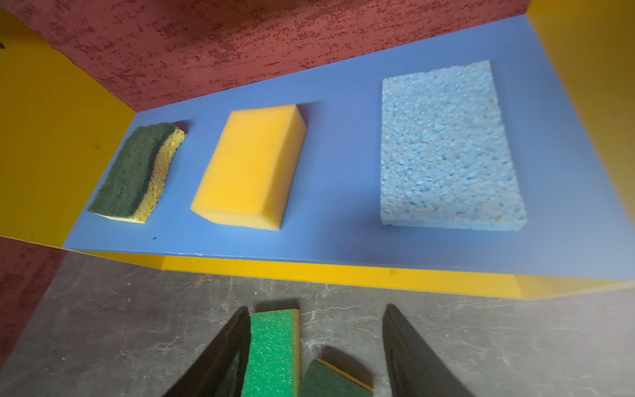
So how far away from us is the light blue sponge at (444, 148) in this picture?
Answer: ~15.2 cm
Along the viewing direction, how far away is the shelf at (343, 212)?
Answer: ~16.8 cm
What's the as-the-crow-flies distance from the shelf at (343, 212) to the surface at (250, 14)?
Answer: ~36.4 cm
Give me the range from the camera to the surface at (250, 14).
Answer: ~35.9 cm
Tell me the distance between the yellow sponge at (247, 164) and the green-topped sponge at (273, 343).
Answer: ~20.3 cm
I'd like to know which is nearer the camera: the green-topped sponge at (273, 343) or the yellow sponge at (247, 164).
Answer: The yellow sponge
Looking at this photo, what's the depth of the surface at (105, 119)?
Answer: ~31.1 cm
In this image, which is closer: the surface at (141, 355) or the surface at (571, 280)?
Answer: The surface at (571, 280)
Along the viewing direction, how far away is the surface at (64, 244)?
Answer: ~26.7 cm
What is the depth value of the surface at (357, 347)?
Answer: ~24.9 cm
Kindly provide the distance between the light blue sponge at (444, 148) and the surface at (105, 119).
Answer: ~41.8 cm
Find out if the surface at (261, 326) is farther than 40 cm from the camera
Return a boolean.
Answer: False
